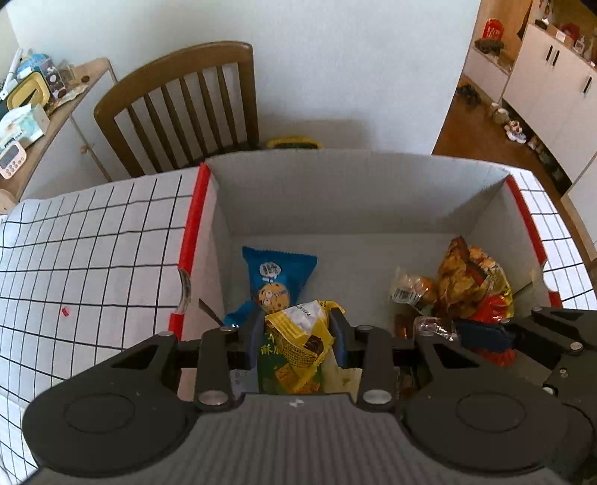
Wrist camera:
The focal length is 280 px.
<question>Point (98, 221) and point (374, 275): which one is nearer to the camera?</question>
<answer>point (374, 275)</answer>
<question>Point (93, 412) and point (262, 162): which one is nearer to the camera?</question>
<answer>point (93, 412)</answer>
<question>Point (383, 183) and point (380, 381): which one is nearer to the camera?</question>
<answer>point (380, 381)</answer>
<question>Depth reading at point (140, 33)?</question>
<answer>about 0.576 metres</answer>
